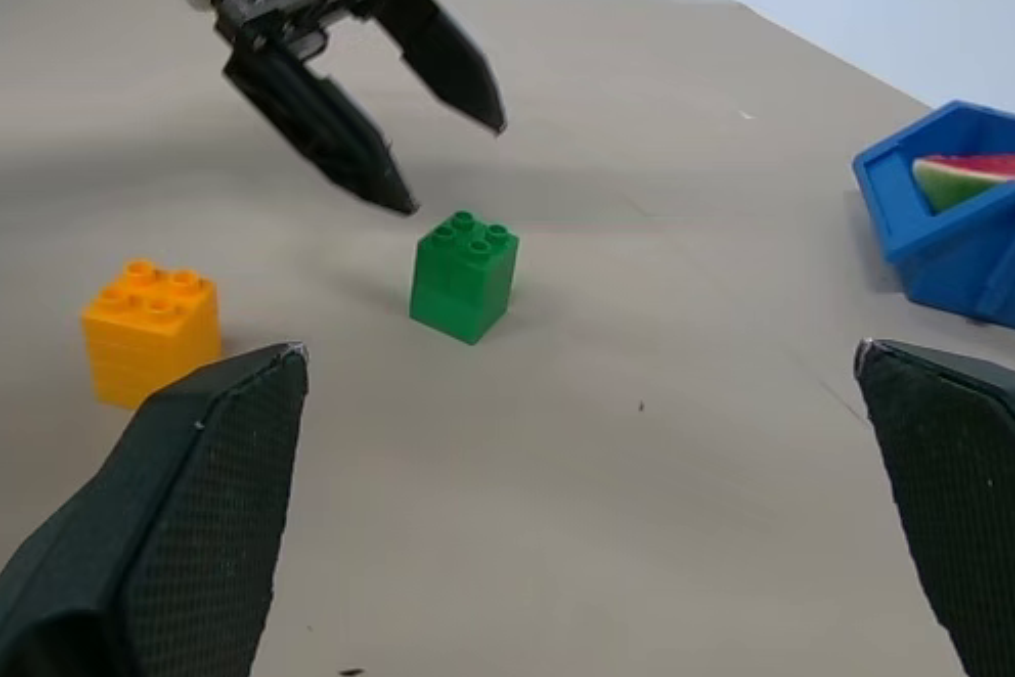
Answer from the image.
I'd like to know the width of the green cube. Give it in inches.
~1.5 inches.

